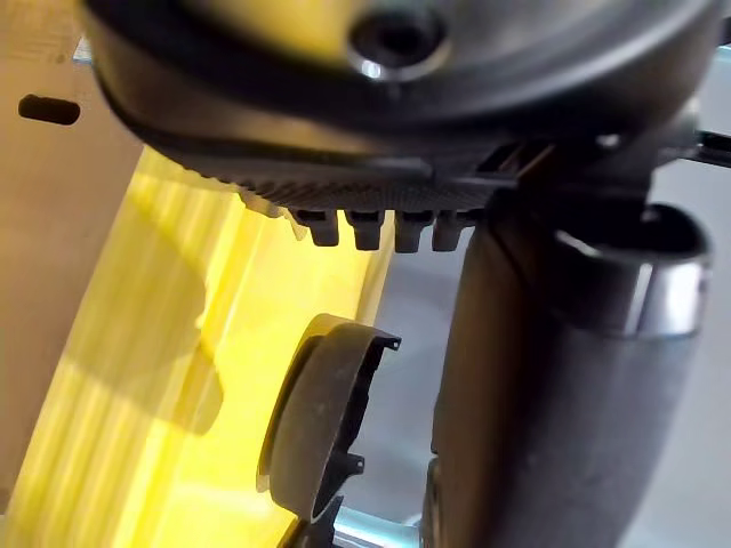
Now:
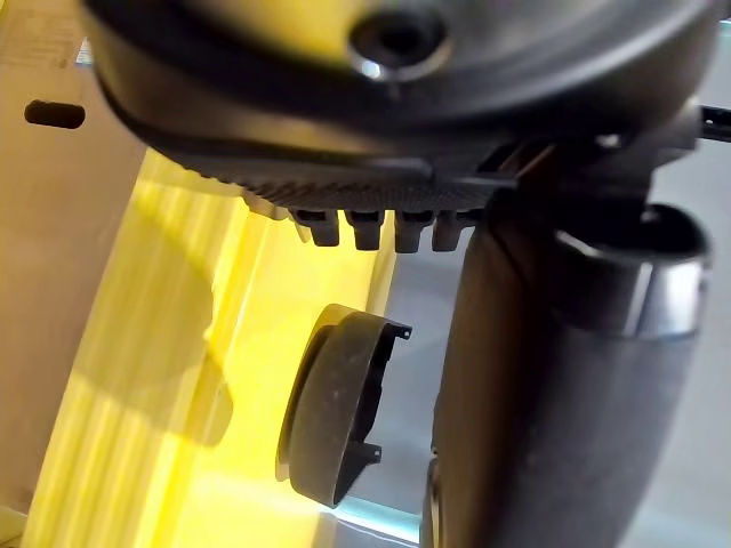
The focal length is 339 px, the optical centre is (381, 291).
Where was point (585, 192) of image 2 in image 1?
on the gripper
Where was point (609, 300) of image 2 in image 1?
on the gripper
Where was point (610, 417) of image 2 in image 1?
on the gripper
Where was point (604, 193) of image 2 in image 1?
on the gripper
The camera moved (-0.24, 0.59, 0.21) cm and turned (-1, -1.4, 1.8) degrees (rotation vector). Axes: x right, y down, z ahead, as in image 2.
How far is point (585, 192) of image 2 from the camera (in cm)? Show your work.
In image 1: it moves with the camera, so can't triangulate
Depth by eye ≈ 4.7 cm
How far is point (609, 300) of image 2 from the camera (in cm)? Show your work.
In image 1: it moves with the camera, so can't triangulate
Depth by eye ≈ 3.7 cm
